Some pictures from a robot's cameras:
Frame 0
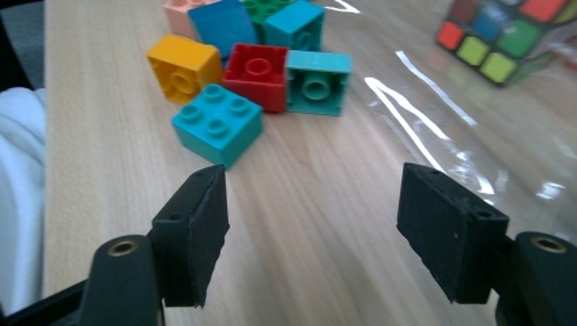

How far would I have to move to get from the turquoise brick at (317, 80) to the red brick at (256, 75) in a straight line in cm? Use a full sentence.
The real-world distance between the turquoise brick at (317, 80) and the red brick at (256, 75) is approximately 3.2 cm.
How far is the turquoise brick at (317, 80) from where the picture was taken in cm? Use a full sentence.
In camera coordinates, the turquoise brick at (317, 80) has a depth of 15.0 cm.
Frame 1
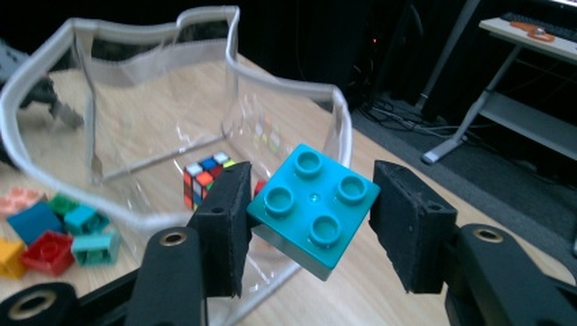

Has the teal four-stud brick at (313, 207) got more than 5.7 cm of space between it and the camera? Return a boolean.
True
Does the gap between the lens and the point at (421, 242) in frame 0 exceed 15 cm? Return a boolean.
False
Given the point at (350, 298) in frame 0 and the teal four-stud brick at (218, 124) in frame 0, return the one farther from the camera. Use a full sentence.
For the point at (350, 298) in frame 0 versus the teal four-stud brick at (218, 124) in frame 0, the deeper object is the teal four-stud brick at (218, 124) in frame 0.
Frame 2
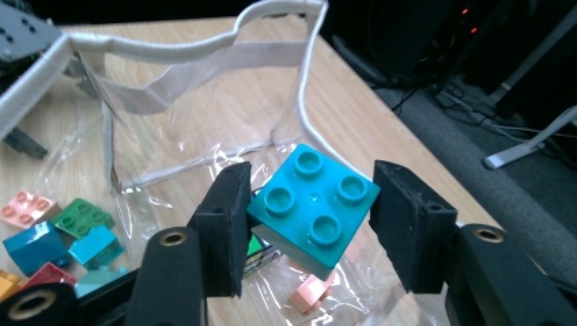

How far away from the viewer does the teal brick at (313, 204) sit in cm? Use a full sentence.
Judging by eye, the teal brick at (313, 204) is 8.8 cm from the camera.
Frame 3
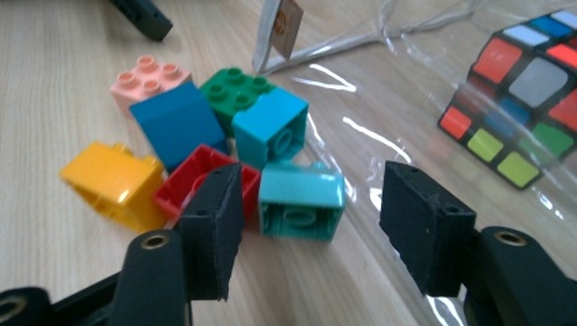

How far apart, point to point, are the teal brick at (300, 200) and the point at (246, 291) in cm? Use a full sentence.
The segment joining the teal brick at (300, 200) and the point at (246, 291) has a length of 4.4 cm.
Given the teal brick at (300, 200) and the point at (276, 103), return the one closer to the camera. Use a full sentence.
Looking at the teal brick at (300, 200) and the point at (276, 103), the camera sits closer to the teal brick at (300, 200).
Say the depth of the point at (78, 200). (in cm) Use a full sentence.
Measured from the camera, the point at (78, 200) is 13.8 cm away.
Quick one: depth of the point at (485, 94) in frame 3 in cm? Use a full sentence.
The distance from the camera to the point at (485, 94) in frame 3 is 14.3 cm.
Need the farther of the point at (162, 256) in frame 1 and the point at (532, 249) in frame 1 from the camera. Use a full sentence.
Comparing the point at (532, 249) in frame 1 and the point at (162, 256) in frame 1, the more distant object is the point at (532, 249) in frame 1.
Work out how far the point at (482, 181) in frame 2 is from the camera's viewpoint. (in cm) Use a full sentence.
The camera is separated from the point at (482, 181) in frame 2 by 142.0 cm.
